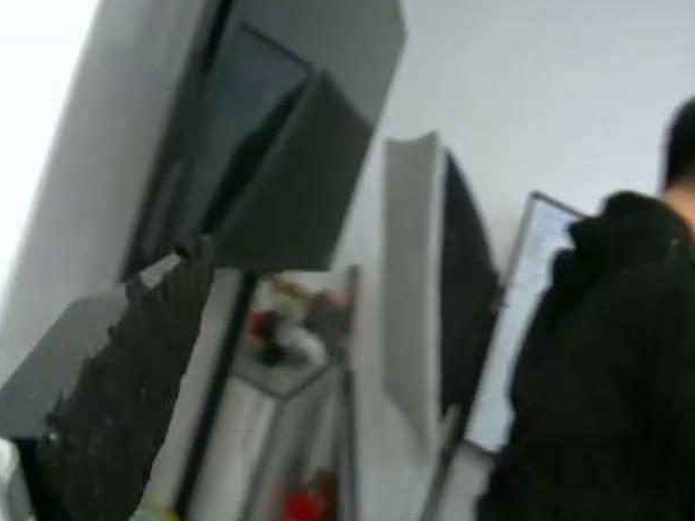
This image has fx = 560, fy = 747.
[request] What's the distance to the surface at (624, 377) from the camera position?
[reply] 0.78m
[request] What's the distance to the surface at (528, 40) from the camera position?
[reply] 2.48m
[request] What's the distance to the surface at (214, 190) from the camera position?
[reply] 0.81m
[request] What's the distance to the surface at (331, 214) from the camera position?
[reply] 1.38m
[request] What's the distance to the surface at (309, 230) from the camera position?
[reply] 1.28m
